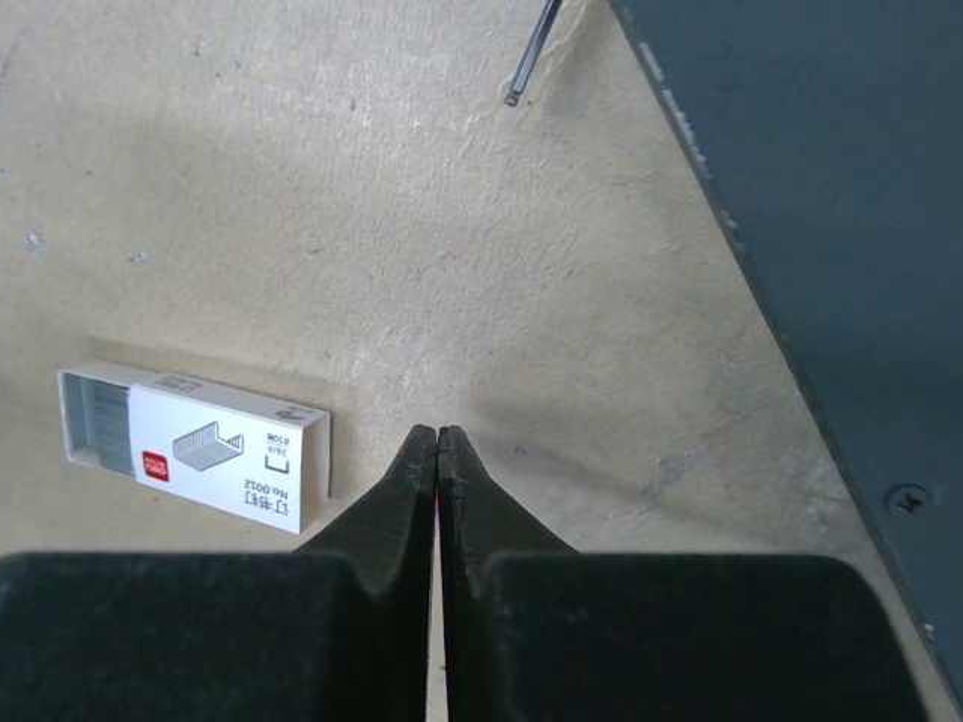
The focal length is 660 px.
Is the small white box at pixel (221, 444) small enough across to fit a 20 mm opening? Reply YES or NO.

NO

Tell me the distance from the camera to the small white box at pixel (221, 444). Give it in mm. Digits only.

170

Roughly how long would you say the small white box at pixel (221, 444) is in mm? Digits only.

79

